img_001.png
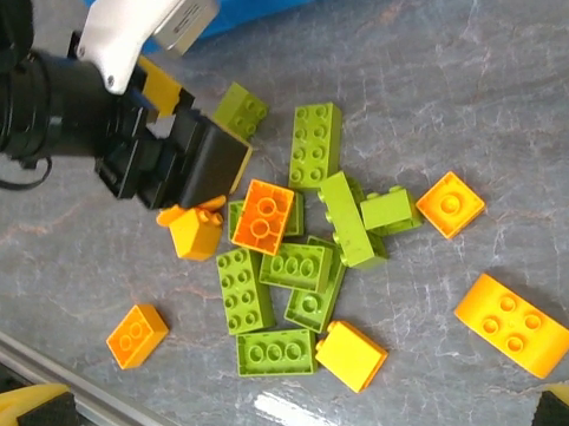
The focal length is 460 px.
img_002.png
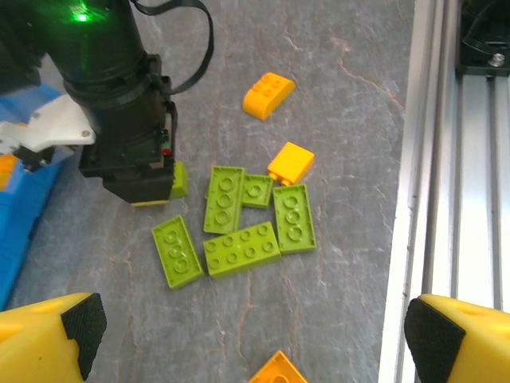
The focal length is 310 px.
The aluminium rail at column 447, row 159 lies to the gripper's right.
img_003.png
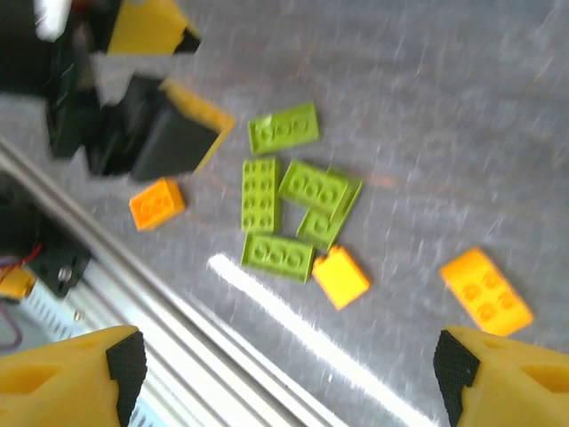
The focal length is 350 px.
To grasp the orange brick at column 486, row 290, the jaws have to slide right.
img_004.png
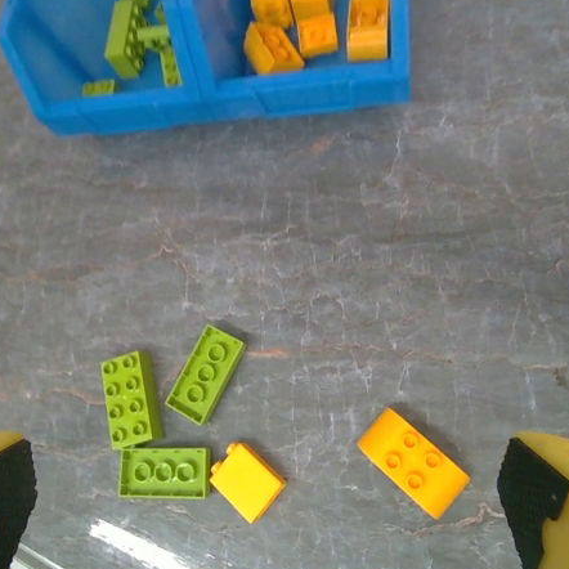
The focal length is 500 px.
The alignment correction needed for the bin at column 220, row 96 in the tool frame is 33 millimetres to the left and 21 millimetres up.
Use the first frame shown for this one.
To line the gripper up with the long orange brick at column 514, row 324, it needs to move 122 millimetres to the right.
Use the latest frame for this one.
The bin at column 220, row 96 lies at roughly 377 millimetres from the camera.
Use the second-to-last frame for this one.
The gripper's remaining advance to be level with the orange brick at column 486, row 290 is 124 millimetres.
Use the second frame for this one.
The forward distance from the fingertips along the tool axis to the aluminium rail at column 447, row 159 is 219 millimetres.
